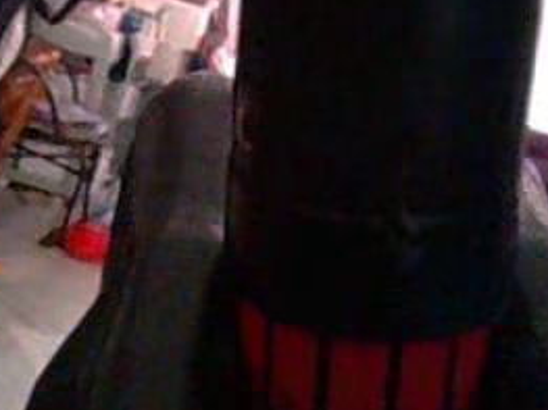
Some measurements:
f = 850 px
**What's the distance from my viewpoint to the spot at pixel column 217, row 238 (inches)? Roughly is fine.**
The camera is 3 inches from the spot at pixel column 217, row 238.

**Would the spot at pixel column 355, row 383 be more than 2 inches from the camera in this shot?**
Yes

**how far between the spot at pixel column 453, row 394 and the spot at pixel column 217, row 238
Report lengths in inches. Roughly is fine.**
That's roughly 1 inch.

